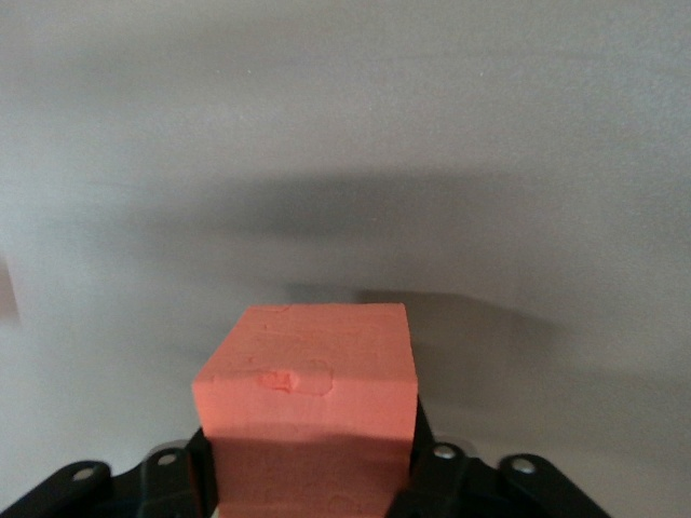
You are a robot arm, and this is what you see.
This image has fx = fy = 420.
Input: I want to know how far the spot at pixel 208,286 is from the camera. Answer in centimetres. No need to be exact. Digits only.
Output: 27
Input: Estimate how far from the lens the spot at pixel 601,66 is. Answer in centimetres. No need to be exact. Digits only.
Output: 15
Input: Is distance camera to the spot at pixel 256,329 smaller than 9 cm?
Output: No.
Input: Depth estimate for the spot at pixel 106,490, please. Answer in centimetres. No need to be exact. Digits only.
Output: 10
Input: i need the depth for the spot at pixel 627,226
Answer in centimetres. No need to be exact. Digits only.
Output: 16
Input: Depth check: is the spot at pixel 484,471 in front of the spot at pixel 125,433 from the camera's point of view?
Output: Yes.
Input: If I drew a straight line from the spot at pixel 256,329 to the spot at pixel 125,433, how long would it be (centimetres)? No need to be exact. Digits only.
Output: 30
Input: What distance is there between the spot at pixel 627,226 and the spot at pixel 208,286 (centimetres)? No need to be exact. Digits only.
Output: 23
